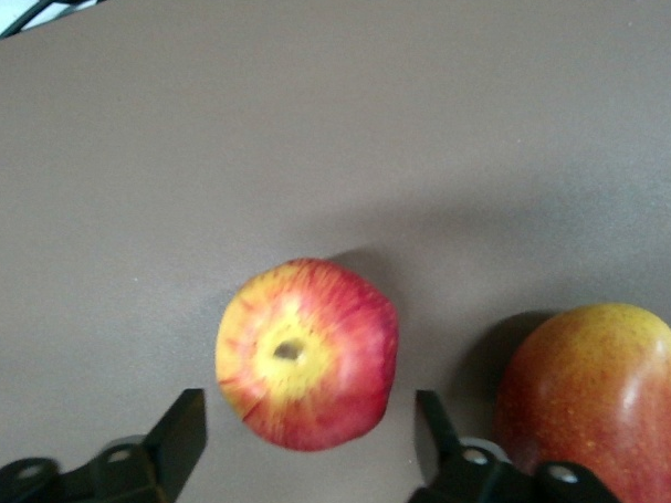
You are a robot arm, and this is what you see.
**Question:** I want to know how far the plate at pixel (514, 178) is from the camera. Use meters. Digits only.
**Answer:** plate not found

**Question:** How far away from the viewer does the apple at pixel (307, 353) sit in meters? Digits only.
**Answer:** 0.146

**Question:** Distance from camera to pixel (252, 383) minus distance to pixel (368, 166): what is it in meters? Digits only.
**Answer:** -0.061

